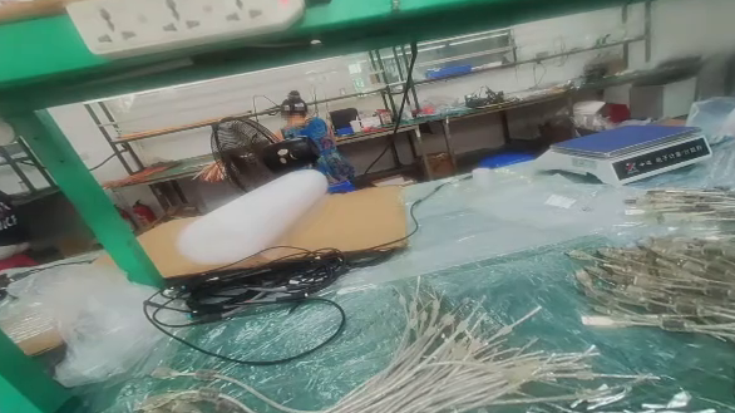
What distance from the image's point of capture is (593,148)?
3.027ft

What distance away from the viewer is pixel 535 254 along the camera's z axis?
2.189 feet

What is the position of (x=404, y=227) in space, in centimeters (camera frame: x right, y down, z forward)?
(8.2, 6.2, 87.4)

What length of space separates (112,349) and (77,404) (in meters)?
0.088

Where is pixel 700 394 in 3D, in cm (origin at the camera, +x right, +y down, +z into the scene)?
(29.9, 22.3, 34.8)

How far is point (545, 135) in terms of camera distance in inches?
141.55

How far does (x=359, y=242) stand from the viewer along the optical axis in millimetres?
814

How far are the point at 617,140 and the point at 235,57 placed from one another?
2.845ft

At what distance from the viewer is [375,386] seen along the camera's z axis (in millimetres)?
413

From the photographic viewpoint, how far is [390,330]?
529 millimetres

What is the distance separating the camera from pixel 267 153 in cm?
141.4

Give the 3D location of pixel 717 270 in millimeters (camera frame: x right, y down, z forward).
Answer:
(413, 101, 456)

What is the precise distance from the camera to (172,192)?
4260mm

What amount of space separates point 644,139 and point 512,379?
857 mm

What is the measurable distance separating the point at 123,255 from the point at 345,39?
653mm

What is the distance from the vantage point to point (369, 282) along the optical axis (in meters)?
0.676
